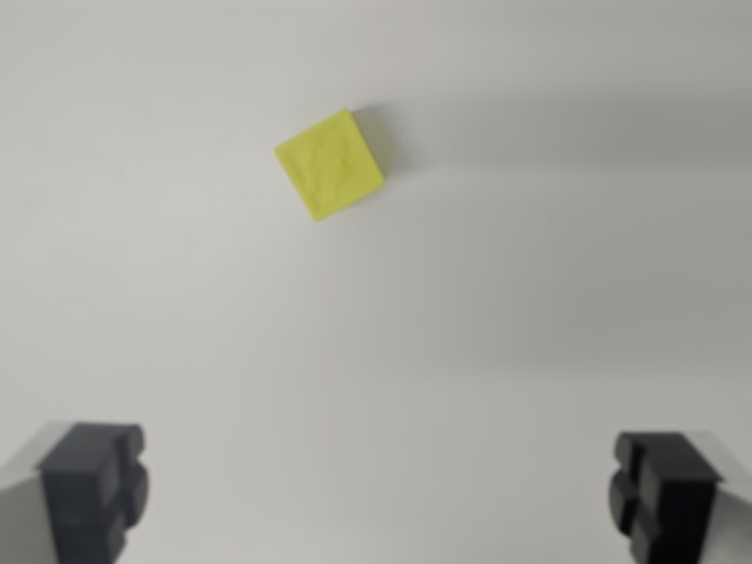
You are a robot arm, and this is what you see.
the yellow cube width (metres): 0.06
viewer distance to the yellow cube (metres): 0.38
